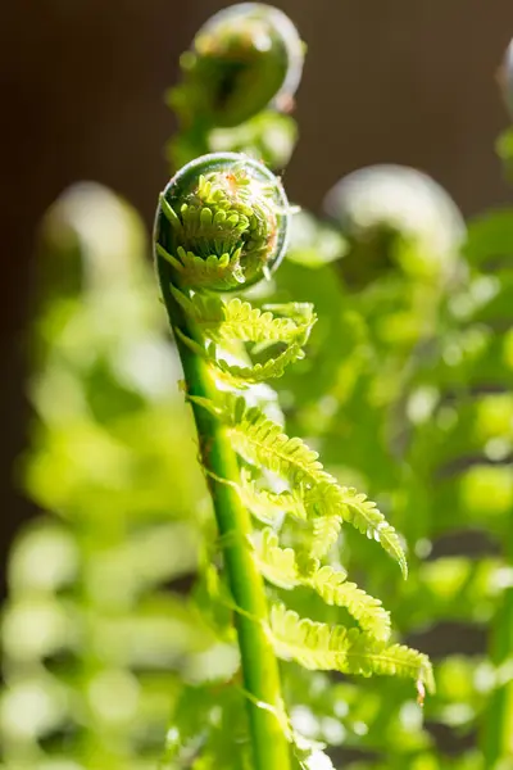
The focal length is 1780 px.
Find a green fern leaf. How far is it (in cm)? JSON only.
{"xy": [307, 474], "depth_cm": 38.0}
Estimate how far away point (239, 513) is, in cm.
40.7
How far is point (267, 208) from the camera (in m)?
0.392
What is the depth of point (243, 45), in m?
0.512
